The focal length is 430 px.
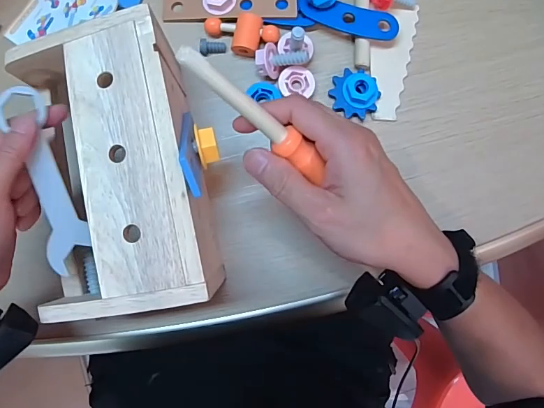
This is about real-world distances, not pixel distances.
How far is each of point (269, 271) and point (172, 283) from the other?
5.42 inches

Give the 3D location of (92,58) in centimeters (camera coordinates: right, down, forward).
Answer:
(-12.2, -10.1, 26.5)

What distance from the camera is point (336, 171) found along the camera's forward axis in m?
0.252

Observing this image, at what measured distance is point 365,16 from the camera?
0.378 meters

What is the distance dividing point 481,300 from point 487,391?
114mm

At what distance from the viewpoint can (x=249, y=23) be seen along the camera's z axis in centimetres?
37.5

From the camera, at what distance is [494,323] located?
27.6 centimetres

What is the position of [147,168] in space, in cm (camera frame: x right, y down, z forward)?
(-7.8, -2.2, 26.3)

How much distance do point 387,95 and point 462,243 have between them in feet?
0.557

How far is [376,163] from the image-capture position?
25.3 centimetres

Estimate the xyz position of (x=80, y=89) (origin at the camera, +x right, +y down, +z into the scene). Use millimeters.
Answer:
(-130, -78, 265)

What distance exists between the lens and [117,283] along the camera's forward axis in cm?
26.1

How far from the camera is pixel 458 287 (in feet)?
0.855

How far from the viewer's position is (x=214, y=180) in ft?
1.265

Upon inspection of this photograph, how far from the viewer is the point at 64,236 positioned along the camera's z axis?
0.275 metres
